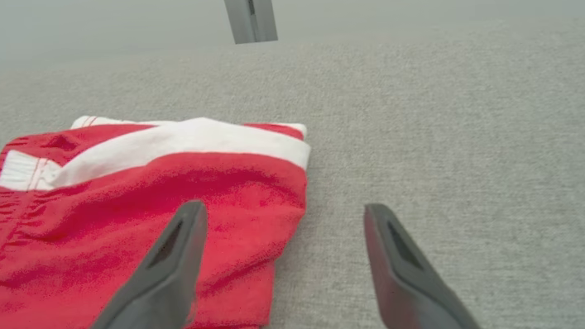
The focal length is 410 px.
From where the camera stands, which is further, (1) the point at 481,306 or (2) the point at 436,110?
(2) the point at 436,110

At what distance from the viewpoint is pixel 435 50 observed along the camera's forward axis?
1.072 feet

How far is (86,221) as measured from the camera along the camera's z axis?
16.8cm

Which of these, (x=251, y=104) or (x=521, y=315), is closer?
(x=521, y=315)

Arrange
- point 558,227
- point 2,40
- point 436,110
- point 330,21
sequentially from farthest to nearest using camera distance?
point 2,40 > point 330,21 > point 436,110 > point 558,227

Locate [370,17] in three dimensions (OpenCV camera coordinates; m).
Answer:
(0.124, -0.234, 0.669)

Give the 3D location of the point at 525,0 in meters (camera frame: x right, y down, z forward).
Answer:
(0.344, -0.242, 0.625)

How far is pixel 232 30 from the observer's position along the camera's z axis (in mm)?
711

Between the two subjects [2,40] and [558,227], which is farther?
[2,40]

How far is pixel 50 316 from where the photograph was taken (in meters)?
0.139

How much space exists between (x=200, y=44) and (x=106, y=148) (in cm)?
59.0

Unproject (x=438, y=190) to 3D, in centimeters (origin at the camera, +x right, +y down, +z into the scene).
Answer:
(7.1, 1.3, 20.4)

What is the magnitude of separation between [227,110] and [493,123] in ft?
0.550

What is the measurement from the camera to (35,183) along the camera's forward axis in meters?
0.179

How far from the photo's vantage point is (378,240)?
0.310 feet

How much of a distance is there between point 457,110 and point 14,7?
0.807 m

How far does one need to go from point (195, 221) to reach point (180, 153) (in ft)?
0.277

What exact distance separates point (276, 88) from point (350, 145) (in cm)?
9.2

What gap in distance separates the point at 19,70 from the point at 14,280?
404mm

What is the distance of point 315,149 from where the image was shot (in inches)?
9.50

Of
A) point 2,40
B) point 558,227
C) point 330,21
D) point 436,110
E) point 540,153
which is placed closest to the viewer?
point 558,227

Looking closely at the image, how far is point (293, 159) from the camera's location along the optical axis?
0.626ft

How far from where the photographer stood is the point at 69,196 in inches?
6.60
